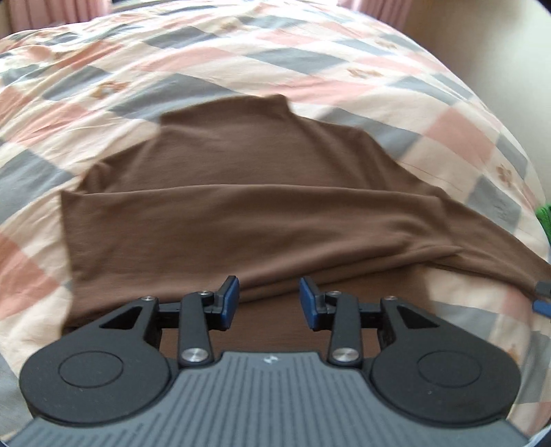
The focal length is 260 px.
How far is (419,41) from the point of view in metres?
1.44

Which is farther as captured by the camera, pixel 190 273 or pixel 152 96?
pixel 152 96

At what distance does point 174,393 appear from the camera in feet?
0.15

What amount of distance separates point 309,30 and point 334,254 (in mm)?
664

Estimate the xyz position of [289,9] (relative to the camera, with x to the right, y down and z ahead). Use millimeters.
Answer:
(63, -716, 655)

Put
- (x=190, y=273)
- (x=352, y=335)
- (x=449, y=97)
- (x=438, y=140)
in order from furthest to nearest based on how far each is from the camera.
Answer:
(x=449, y=97)
(x=438, y=140)
(x=190, y=273)
(x=352, y=335)

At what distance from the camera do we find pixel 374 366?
5.4 centimetres

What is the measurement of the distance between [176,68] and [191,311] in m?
0.45

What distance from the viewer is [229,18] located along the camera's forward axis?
55.0 cm

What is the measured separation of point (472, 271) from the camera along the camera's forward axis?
236 mm

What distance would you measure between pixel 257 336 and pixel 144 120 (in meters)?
0.31

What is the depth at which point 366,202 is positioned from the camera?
0.861ft

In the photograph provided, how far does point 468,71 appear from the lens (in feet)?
3.71

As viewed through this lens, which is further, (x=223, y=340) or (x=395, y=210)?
(x=395, y=210)

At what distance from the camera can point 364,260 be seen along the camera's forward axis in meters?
0.22

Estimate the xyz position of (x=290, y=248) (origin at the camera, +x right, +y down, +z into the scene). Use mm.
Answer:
(18, 26, 227)

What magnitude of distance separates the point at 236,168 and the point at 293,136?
8.6cm
